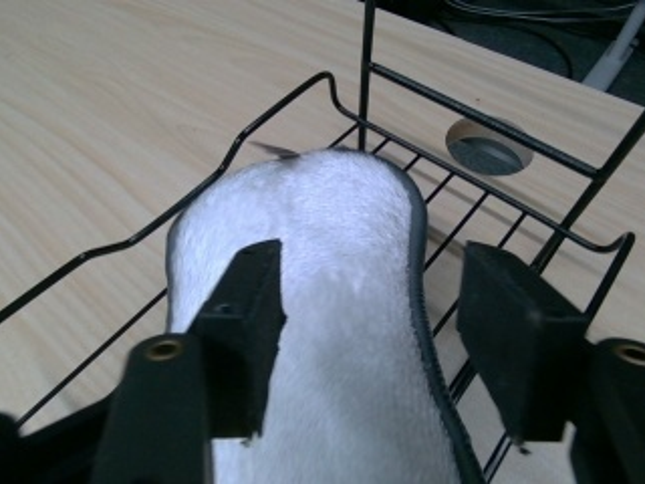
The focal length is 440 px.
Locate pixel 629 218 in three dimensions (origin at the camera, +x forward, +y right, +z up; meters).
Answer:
(0.217, 0.155, 0.012)

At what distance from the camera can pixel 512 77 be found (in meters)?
0.279

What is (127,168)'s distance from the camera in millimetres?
252

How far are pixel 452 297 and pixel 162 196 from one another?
16.0cm

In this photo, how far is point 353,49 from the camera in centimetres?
30.5

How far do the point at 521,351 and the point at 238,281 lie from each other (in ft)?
0.166

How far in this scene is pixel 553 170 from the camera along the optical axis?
238mm

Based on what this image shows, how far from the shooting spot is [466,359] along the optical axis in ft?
0.594

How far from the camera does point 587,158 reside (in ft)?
0.788

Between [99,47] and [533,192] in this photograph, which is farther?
[99,47]

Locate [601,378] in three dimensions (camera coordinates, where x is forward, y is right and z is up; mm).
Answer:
(62, 40, -20)

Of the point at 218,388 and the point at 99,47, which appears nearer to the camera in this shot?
the point at 218,388

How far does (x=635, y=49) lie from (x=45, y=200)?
154.4cm

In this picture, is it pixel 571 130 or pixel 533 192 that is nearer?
pixel 533 192

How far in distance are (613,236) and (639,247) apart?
0.012 m

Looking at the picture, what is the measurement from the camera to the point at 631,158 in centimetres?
23.8

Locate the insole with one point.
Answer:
(335,303)

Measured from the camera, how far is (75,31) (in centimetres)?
33.5

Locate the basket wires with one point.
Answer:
(464, 216)
